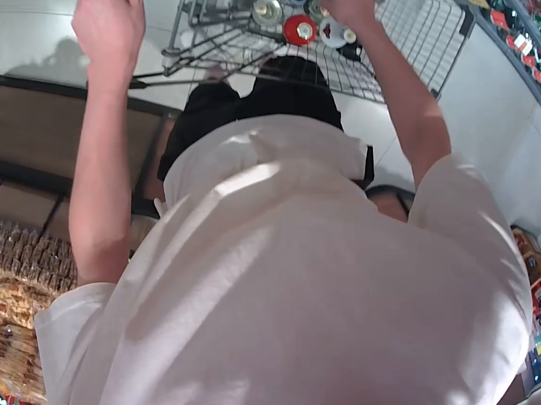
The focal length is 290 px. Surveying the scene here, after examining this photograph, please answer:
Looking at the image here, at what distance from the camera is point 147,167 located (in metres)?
0.968

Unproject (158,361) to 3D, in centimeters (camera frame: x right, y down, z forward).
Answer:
(-8.2, 12.7, 19.2)

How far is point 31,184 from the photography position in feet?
2.482

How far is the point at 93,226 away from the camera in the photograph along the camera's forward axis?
0.296m

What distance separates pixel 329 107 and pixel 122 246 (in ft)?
1.526

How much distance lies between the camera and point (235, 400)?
0.523ft

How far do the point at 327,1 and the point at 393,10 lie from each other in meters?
0.447

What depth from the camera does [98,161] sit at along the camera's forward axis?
293 millimetres

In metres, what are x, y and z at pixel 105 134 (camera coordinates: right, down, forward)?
(-0.189, -0.079, 0.294)

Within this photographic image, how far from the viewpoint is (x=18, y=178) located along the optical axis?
73.7cm

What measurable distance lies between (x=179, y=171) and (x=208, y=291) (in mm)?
297

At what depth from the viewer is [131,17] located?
0.268 m

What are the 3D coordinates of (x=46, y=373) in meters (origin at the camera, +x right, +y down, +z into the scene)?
(-0.245, 0.207, 0.219)

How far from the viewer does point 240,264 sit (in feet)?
0.833

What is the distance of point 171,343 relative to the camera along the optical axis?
0.679 ft

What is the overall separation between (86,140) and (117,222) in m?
0.109
